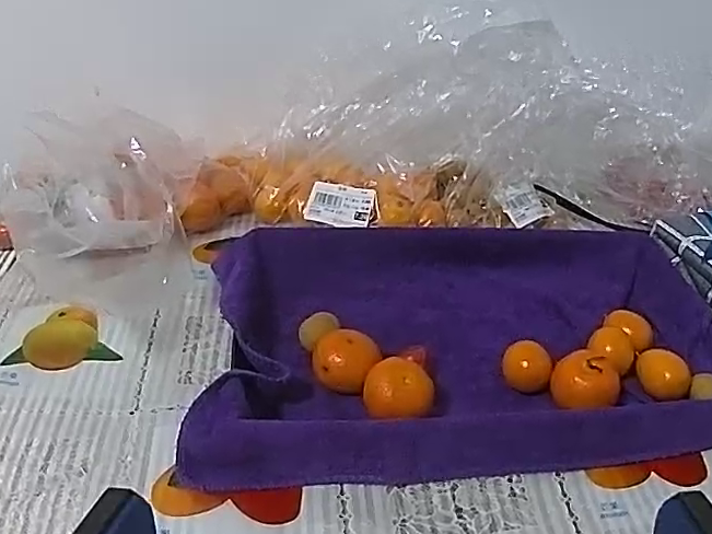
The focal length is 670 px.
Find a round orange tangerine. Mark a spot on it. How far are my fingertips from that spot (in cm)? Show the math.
Where the fingertips would meet: pixel (403, 488), depth ≈ 13.1 cm
Round orange tangerine: pixel (582, 381), depth ≈ 38.6 cm
Forward = object depth - fingertip depth = 38.6 - 13.1 = 25.5 cm
Right of the fingertips ≈ 10.5 cm
Down from the fingertips ≈ 0.6 cm
Distance = √(forward² + right² + down²) = √(25.5² + 10.5² + 0.6²) = 27.6 cm
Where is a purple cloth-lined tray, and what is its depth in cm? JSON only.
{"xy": [448, 291], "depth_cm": 50.4}
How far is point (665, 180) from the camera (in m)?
0.618
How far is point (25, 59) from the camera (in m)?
0.542
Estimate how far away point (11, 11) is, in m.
0.512
